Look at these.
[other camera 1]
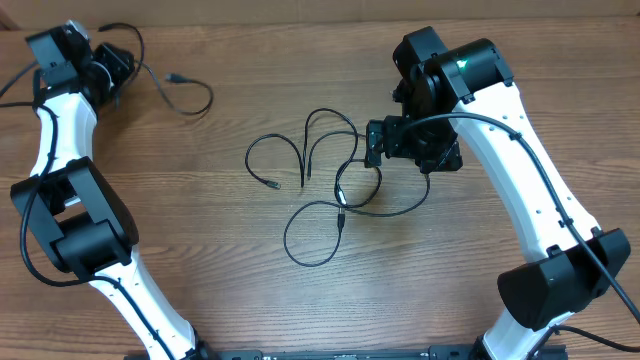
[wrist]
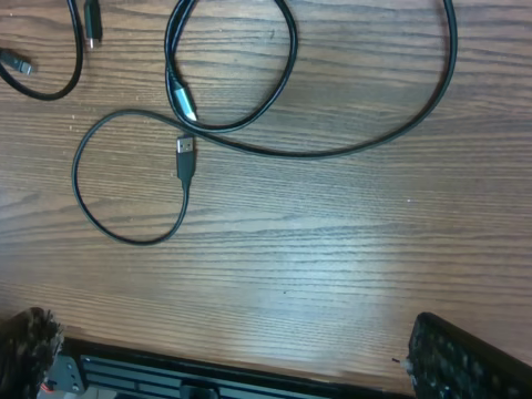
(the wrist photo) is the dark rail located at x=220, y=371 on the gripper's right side No.
